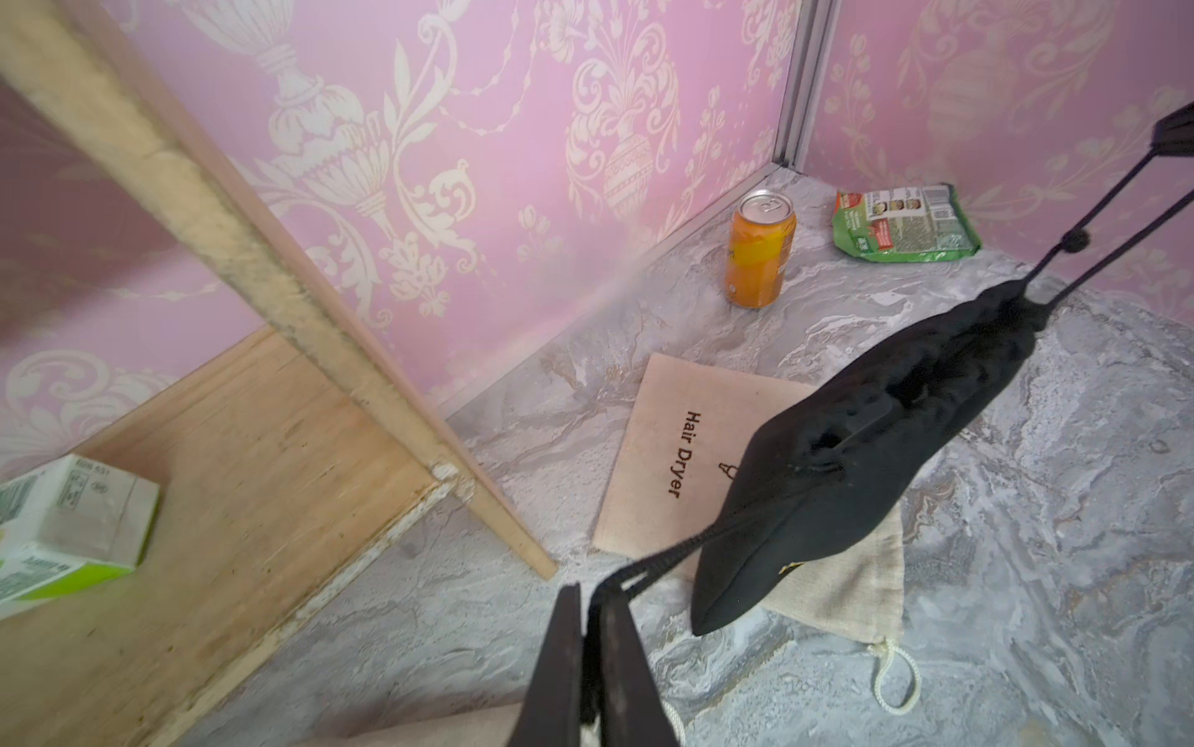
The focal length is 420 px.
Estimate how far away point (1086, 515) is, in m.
0.33
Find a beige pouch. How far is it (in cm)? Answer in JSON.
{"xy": [703, 408], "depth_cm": 44.2}
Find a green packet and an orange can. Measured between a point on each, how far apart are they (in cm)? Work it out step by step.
Green packet: at (905, 224), depth ~ 51.6 cm
Orange can: at (765, 216), depth ~ 42.6 cm
Difference across the image ~ 21.2 cm
Depth difference = 51.6 - 42.6 = 9.0 cm
Total distance = sqrt(difference across the image**2 + depth difference**2) = sqrt(21.2**2 + 9.0**2) = 23.0 cm
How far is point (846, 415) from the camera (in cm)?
20.9
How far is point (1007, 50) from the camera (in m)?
0.45
